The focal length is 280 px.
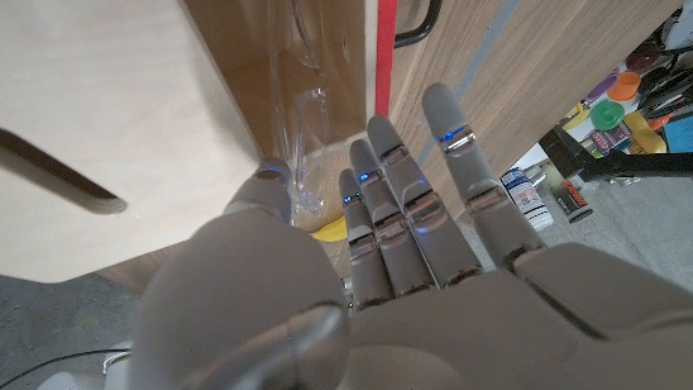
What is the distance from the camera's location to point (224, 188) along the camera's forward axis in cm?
15.7

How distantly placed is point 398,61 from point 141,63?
22.1cm

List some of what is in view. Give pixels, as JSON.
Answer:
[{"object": "glasses", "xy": [296, 128]}]

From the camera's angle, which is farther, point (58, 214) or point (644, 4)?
point (644, 4)

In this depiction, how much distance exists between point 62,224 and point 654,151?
53.57 inches

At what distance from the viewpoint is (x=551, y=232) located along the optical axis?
45.01 inches

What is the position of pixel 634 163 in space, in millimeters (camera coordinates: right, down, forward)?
(659, -64, 632)

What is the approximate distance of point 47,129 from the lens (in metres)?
0.099

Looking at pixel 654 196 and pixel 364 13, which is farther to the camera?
pixel 654 196

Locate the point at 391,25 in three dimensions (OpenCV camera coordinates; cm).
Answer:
(1.9, -6.6, 12.5)

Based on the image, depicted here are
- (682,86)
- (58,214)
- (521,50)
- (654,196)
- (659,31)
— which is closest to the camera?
(58,214)

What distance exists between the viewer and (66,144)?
0.106m

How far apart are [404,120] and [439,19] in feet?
0.359

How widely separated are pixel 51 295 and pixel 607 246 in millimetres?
1955

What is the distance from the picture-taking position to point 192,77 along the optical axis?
0.104 metres

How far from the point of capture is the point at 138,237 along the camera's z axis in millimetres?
162

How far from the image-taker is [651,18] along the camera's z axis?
338mm

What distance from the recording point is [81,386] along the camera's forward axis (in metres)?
0.356
